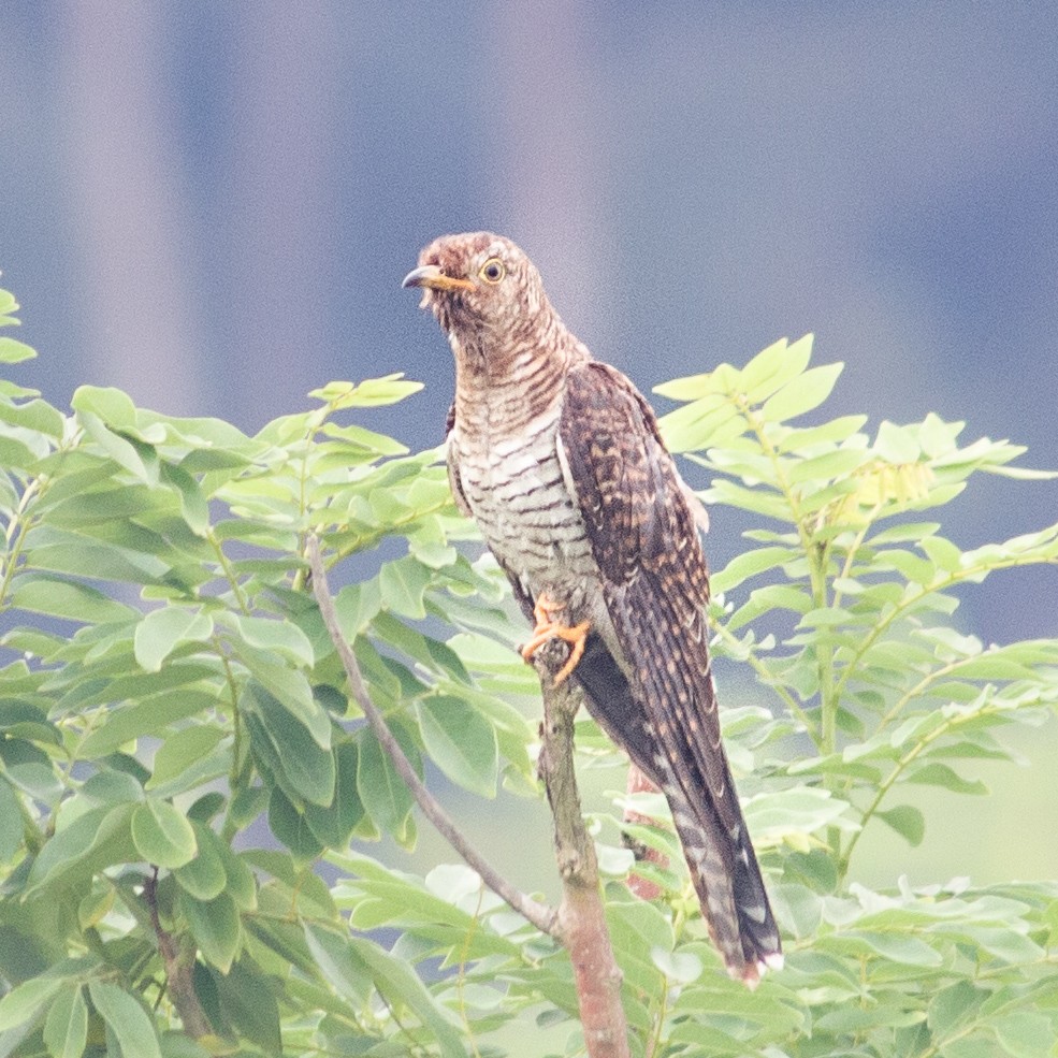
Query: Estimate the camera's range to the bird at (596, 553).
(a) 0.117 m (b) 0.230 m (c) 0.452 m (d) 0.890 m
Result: (d) 0.890 m
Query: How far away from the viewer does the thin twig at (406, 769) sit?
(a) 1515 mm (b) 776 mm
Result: (b) 776 mm
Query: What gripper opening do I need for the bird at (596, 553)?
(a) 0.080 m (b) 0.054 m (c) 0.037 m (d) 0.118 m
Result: (a) 0.080 m
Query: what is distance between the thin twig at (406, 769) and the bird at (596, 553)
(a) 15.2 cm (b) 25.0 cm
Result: (a) 15.2 cm
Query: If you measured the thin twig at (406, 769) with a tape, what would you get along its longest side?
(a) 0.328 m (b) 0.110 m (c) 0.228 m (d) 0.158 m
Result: (d) 0.158 m
